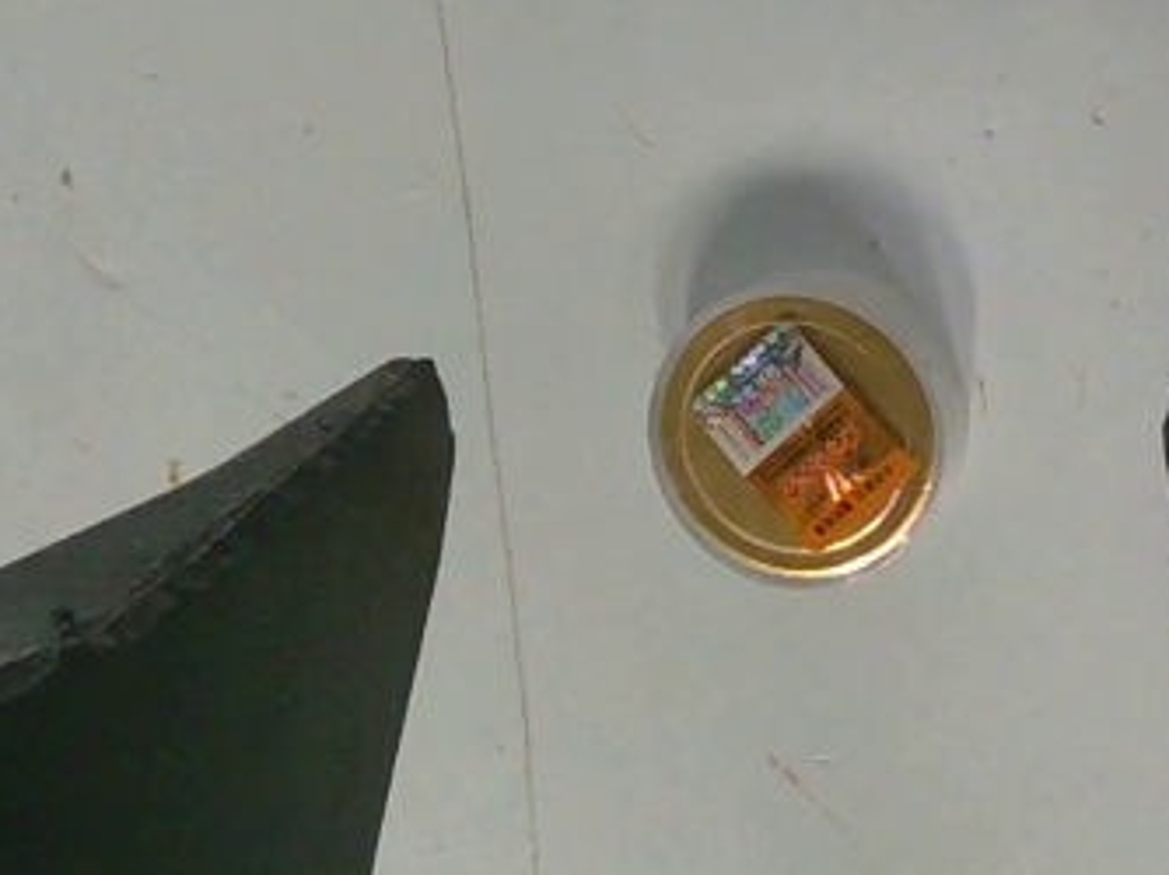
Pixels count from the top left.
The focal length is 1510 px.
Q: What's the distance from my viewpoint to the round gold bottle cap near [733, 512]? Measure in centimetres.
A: I'd estimate 19.4 cm.
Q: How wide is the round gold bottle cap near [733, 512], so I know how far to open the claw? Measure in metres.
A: Roughly 0.038 m.
